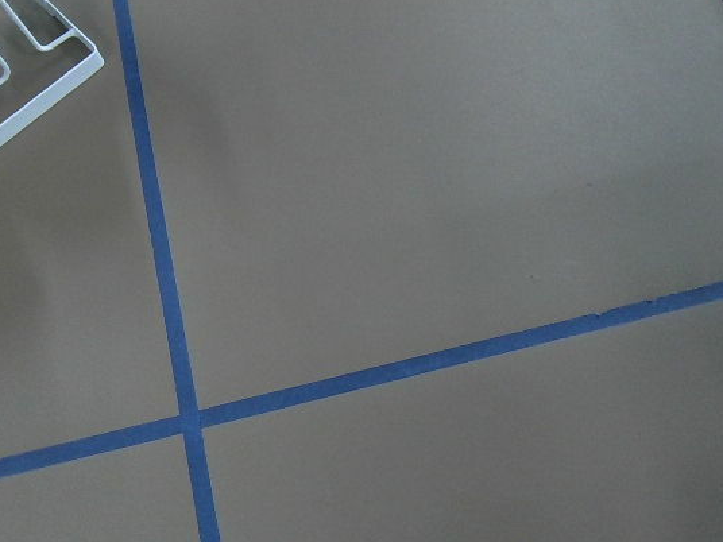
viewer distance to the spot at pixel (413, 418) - 338 mm.
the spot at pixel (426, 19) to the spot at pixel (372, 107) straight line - 76 mm.
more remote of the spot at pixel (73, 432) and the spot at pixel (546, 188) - The spot at pixel (546, 188).
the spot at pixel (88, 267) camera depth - 357 mm.
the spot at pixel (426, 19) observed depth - 420 mm.
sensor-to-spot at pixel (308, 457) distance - 329 mm.
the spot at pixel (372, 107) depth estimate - 398 mm.
